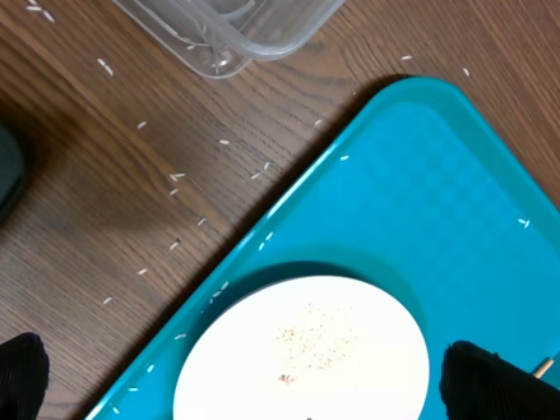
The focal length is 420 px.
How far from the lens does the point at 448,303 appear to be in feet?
1.087

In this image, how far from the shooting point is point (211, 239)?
0.886 ft

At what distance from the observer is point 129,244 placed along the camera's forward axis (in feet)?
0.841

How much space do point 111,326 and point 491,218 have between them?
28.5cm

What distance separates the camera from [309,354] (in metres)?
0.296

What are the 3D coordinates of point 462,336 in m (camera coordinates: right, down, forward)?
(0.145, 0.101, 0.343)

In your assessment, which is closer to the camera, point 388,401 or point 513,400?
point 513,400

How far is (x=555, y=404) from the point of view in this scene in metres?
0.068

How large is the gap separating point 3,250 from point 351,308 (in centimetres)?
22.9

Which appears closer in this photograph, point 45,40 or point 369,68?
point 45,40

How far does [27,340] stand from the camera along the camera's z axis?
3.32 inches

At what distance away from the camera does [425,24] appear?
0.277 m

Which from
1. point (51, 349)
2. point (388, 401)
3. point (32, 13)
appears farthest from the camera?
point (388, 401)

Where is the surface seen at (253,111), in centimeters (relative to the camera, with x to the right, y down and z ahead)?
(-1.7, -6.1, 25.9)

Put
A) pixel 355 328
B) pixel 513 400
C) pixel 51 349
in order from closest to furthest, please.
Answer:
pixel 513 400 < pixel 51 349 < pixel 355 328

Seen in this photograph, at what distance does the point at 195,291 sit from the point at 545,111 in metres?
0.282

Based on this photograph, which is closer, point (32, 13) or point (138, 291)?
point (32, 13)

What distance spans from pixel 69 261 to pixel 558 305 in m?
0.383

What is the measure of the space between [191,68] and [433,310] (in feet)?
0.821

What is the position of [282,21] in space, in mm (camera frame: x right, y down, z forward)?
(1, -113, 249)

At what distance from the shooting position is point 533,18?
297 mm

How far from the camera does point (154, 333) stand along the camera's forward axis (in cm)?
27.5
